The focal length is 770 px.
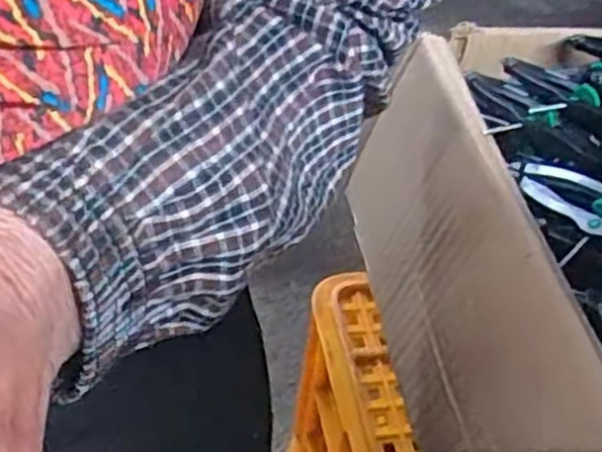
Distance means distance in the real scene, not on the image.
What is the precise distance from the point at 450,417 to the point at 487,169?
0.115m

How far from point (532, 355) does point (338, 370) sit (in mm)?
270

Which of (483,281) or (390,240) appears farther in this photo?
(390,240)

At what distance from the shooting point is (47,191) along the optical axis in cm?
19.5

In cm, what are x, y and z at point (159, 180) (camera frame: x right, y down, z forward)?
(-3.8, -1.3, 21.2)

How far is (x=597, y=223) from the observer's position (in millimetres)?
325

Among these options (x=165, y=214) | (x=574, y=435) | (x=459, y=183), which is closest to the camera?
(x=165, y=214)

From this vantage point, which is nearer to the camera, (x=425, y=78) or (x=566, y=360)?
(x=566, y=360)

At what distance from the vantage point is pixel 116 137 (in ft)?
0.676

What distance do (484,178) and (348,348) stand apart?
251 millimetres

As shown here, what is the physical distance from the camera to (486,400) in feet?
1.061

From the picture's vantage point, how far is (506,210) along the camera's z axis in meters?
0.335

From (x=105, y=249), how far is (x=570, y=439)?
0.590 ft

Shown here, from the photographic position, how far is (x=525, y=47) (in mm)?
474

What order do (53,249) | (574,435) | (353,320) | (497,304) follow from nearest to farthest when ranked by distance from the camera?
(53,249), (574,435), (497,304), (353,320)

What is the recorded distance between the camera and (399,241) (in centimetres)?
42.3

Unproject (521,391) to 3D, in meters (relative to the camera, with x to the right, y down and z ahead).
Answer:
(0.088, 0.066, 0.303)

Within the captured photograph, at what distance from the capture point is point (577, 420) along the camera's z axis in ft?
0.892

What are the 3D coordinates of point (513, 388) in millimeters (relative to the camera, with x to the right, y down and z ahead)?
(87, 66, 309)

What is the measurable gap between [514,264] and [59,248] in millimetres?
199

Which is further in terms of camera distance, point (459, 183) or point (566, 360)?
point (459, 183)

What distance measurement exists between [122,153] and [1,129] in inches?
1.18

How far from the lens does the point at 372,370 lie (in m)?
0.570
